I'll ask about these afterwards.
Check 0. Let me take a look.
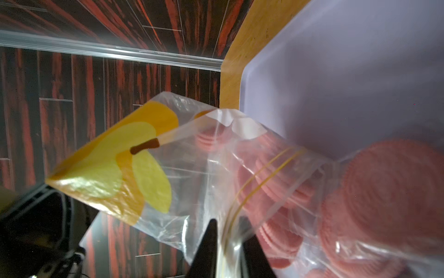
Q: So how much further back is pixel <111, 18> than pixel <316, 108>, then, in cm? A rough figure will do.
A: 29 centimetres
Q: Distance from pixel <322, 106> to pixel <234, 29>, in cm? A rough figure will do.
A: 44 centimetres
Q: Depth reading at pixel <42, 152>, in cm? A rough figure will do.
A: 65 centimetres
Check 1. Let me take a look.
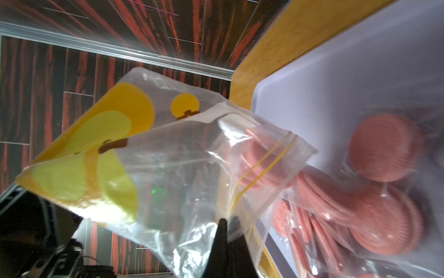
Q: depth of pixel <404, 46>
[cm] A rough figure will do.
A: 11 centimetres
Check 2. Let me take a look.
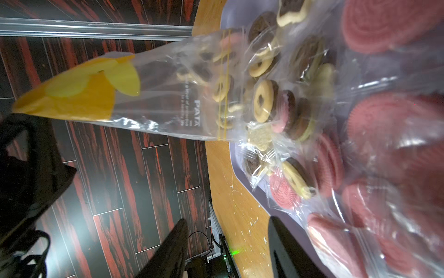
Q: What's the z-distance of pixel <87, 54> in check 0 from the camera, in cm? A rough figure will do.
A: 65 centimetres
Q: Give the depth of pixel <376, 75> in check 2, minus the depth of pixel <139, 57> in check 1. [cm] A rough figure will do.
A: -64 centimetres
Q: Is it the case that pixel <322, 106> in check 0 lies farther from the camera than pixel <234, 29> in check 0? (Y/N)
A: N
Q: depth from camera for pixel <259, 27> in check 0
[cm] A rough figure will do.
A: 28 centimetres
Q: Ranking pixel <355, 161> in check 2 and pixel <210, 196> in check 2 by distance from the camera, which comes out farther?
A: pixel <210, 196> in check 2
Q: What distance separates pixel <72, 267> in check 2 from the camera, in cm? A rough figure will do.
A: 67 centimetres
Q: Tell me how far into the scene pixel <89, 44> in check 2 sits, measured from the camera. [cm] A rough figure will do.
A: 58 centimetres
